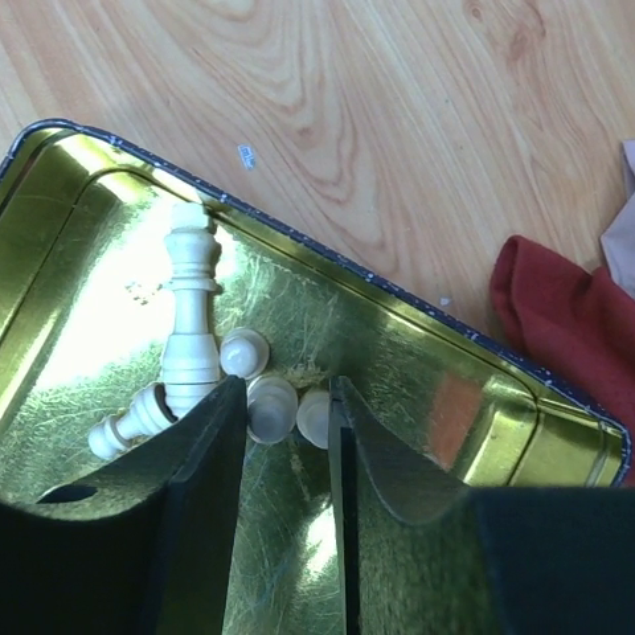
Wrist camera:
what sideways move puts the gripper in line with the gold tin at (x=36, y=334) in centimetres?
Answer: Around 8.3 cm left.
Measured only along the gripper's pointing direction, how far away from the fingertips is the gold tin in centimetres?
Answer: Roughly 3.2 cm.
